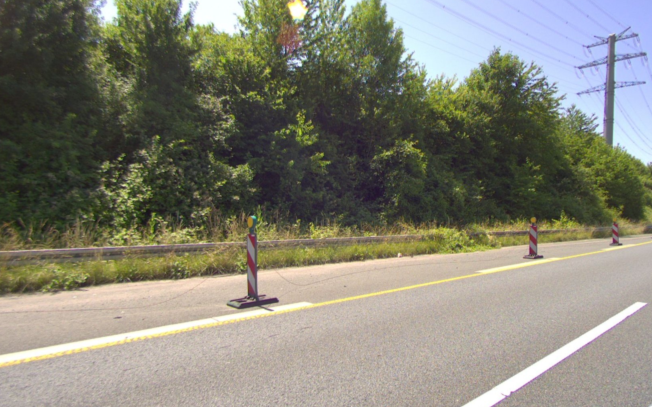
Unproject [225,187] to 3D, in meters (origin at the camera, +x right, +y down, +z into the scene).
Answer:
(-3.66, -0.57, 14.62)

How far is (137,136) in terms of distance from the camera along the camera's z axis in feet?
47.7

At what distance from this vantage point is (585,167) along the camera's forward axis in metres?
39.8

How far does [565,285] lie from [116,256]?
10.2 m

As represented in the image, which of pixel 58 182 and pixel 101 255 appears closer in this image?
pixel 101 255

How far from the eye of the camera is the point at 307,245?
1317 centimetres

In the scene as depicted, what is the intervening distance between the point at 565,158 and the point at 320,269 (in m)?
39.3

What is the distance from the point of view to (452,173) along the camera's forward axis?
25497 millimetres

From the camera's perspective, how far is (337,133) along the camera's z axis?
23.6 meters

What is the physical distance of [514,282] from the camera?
8.90 metres

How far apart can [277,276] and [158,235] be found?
4.17m

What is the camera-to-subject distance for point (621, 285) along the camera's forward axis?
8355 mm

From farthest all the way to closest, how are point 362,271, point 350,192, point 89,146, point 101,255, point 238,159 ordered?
point 350,192
point 238,159
point 89,146
point 362,271
point 101,255

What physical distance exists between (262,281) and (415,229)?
939 centimetres

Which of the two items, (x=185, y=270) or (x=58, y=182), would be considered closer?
(x=185, y=270)

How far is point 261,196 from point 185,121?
4.20 metres

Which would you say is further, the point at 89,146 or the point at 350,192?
the point at 350,192

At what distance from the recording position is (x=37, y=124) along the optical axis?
12.3 metres

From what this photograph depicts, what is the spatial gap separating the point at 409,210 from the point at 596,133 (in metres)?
40.3

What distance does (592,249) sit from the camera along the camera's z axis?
699 inches

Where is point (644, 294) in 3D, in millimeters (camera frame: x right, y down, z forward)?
(6080, 1672, 7399)

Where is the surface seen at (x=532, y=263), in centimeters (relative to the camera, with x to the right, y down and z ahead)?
(653, 183, 1239)

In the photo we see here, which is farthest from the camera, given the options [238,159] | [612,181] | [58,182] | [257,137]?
[612,181]
